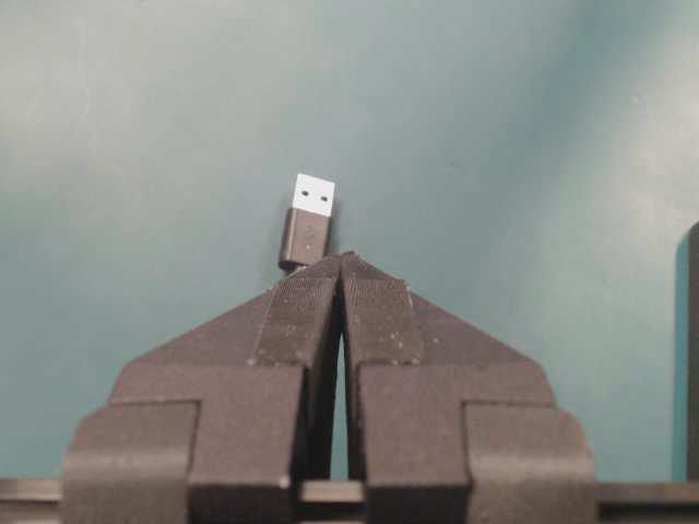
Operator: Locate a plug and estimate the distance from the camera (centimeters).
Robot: 308,222, 21 centimeters
